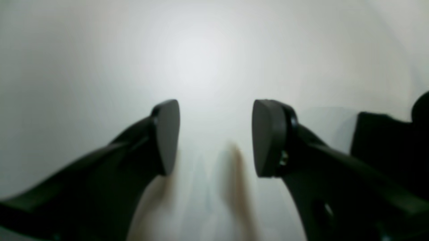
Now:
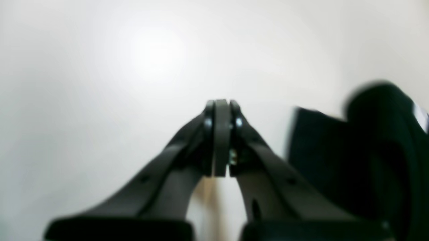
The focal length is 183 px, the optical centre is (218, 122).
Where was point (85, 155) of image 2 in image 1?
[186, 139]
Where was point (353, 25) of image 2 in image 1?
[415, 28]
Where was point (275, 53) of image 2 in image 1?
[339, 55]
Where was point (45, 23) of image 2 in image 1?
[159, 37]
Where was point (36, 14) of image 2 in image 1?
[153, 30]
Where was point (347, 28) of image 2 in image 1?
[409, 31]
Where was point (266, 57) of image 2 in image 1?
[332, 59]
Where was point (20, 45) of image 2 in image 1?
[142, 53]
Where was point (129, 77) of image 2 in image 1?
[219, 77]
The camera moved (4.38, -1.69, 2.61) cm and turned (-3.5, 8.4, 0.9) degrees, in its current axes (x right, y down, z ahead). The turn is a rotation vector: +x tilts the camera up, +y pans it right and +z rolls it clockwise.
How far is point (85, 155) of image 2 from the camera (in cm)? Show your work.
Match in image 1: (186, 139)
Lens distortion: small
Without the rotation = (186, 139) rotated by (3.5, -8.4, -0.9) degrees = (158, 129)
Parallax in x = 158 - 85 = 73 px
Pixels from centre = 158 - 218 = -60 px
Depth = (focal length * move right - pixels from centre * move ahead) / parallax = (183 * 4.38 - (-60) * 2.61) / 73 = (801.54 - (-156.6)) / 73 = 958.14 / 73 = 13.1 cm
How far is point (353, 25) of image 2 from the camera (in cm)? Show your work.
Match in image 1: (415, 28)
Lens distortion: too large to triangulate
Estimated depth: about 21.9 cm
